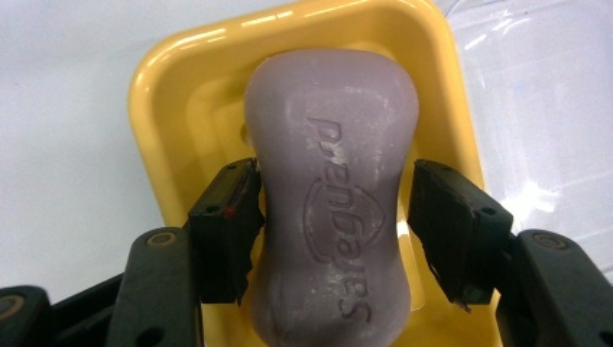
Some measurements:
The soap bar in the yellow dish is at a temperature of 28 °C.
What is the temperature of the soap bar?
28 °C
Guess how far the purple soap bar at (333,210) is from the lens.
7.8 cm
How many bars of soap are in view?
One
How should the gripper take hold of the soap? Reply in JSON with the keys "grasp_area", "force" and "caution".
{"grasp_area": "the narrow middle, from both sides", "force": "gentle but firm", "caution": "it may be slippery, especially if wet"}
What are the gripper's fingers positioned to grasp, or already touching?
The purple soap bar
